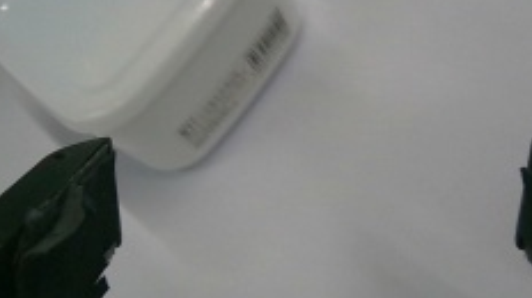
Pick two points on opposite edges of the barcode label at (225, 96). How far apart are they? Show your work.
Actual size ≈ 6.6 cm
Opposite edges: (190, 140), (286, 23)
Size in the image = sqrt((286 - 190)^2 + (140 - 23)^2) = 151 px
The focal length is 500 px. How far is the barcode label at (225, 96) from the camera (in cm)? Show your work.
Depth = focal length * actual size / size in the image = 500 * 6.6 / 151 = 21.9 cm
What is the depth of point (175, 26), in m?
0.181
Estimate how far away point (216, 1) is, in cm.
18.2
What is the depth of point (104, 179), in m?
0.089
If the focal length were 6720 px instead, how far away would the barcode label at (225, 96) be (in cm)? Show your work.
Depth = focal length * actual size / size in the image = 6720 * 6.6 / 151 = 293.7 cm
